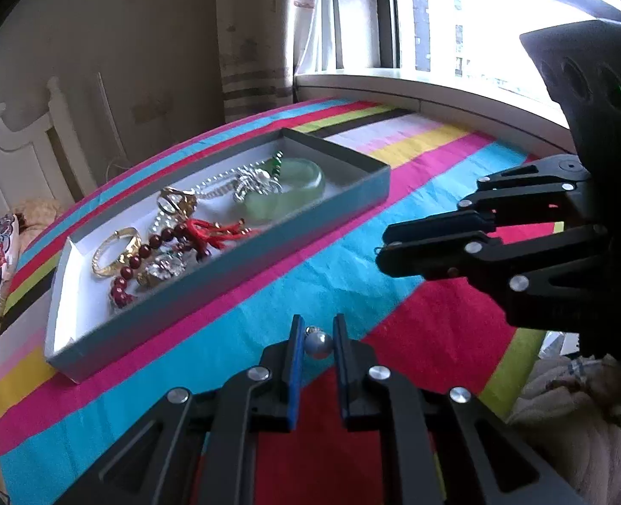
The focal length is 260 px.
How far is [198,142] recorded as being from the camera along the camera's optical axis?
1.425ft

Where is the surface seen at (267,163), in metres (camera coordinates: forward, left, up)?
(0.238, 0.041, 0.084)

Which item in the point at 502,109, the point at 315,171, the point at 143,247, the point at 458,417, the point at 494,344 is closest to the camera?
the point at 458,417

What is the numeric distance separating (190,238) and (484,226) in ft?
0.61

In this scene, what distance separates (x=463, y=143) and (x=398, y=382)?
1.235 feet

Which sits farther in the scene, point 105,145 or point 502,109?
point 105,145

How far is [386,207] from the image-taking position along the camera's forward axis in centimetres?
21.1

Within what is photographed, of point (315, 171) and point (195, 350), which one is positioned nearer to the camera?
point (195, 350)

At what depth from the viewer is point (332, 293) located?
0.506 ft

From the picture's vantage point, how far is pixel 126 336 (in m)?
0.12

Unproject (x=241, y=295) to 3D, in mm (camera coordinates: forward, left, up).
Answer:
(160, 43, -27)

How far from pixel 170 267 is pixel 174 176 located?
0.15 metres

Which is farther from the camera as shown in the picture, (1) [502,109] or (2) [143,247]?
(1) [502,109]

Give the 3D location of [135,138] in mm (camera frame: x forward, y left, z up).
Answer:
(842, 727, 475)

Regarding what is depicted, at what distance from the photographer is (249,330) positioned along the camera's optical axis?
0.14 metres

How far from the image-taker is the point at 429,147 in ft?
1.00

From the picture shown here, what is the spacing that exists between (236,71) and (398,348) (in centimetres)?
95.8

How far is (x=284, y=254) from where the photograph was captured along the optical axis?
17.6 centimetres

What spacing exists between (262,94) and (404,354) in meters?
0.91

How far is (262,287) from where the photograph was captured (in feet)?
0.54

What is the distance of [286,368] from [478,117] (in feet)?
1.64

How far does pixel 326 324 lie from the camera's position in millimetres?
139

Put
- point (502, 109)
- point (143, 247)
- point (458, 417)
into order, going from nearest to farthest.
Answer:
point (458, 417) → point (143, 247) → point (502, 109)
